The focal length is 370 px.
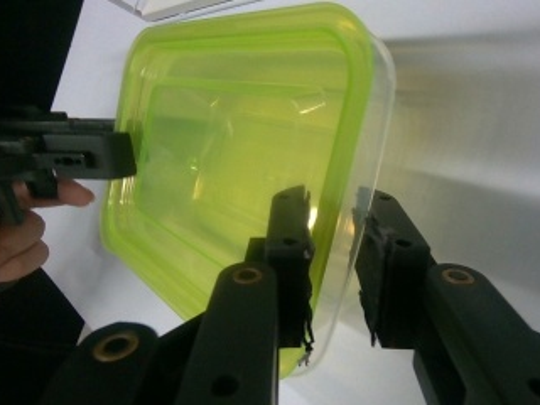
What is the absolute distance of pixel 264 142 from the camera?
16.0cm

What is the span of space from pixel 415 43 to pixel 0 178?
0.633 feet

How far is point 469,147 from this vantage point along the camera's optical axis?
12.3cm

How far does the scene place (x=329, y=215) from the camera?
0.09 metres

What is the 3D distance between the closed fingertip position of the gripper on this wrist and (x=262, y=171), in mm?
58

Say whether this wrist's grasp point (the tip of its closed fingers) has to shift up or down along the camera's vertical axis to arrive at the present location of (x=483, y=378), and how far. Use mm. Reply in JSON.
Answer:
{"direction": "down", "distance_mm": 17}

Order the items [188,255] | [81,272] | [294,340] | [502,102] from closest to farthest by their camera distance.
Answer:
[294,340] → [502,102] → [188,255] → [81,272]

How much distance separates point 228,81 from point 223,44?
2.0cm

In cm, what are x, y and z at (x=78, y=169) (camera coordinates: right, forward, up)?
(-9.3, 18.5, 1.6)

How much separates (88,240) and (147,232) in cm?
16.6

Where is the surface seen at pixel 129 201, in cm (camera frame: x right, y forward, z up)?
(-7.7, 20.8, 0.0)

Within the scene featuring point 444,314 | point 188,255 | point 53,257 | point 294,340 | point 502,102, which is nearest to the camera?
point 444,314

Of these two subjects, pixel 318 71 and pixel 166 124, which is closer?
pixel 318 71

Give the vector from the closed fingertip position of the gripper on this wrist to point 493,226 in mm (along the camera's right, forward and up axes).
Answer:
(56, 2, -1)

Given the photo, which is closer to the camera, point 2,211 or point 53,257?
point 2,211

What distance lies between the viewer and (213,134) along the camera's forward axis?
177mm

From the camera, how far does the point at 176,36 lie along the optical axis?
162 millimetres

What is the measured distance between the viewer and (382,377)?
0.428 feet

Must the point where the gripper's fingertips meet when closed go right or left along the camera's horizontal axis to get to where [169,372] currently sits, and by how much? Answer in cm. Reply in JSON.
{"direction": "left", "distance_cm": 3.3}

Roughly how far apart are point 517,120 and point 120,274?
0.27 meters

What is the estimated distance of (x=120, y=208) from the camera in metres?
0.21

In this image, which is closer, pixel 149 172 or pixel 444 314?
pixel 444 314

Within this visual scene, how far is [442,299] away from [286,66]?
10.3 cm

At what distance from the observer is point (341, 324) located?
14.6 centimetres

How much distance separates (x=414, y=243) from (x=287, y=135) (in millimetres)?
83

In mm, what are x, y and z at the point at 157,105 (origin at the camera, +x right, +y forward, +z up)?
(-56, 189, 49)

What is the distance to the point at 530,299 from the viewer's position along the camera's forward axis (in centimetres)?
10.3
